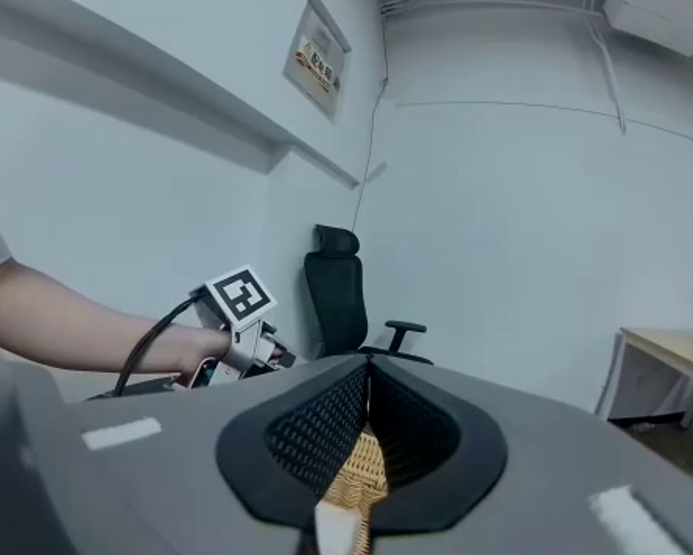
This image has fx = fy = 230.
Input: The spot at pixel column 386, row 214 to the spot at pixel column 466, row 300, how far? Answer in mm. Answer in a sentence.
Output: The estimated distance from the spot at pixel column 466, row 300 to the spot at pixel column 386, row 214 is 732 mm.
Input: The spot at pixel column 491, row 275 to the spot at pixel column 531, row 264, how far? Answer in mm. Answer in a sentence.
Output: The estimated distance from the spot at pixel column 531, row 264 to the spot at pixel column 491, row 275 is 247 mm.
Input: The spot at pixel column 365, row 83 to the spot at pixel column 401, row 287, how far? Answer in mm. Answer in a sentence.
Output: The estimated distance from the spot at pixel column 401, row 287 to the spot at pixel column 365, row 83 is 1354 mm.
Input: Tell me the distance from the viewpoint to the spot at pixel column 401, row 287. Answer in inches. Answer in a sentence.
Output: The estimated depth of the spot at pixel column 401, row 287 from the camera is 57.6 in.
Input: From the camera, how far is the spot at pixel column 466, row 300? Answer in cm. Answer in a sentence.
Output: The spot at pixel column 466, row 300 lies at roughly 129.2 cm from the camera.
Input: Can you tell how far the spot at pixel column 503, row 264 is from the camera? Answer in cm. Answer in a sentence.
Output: The range from the camera to the spot at pixel column 503, row 264 is 117.5 cm.
